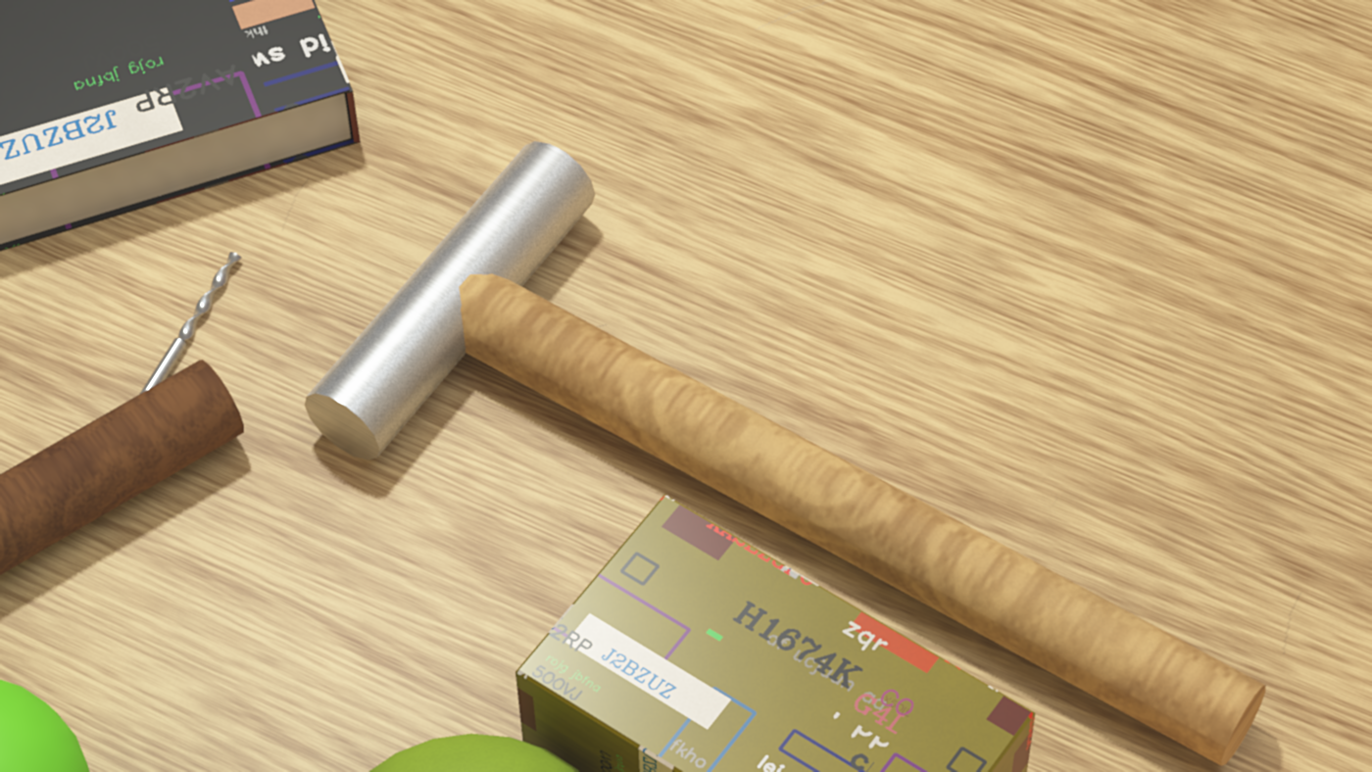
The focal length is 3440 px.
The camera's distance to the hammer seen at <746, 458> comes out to 97.2 centimetres.
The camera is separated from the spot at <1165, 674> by 92.9 centimetres.
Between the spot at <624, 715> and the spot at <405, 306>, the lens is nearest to the spot at <624, 715>.
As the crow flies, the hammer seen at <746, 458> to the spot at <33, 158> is 23.9 centimetres.
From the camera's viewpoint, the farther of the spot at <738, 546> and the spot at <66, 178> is the spot at <66, 178>.
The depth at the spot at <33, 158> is 103.4 centimetres.
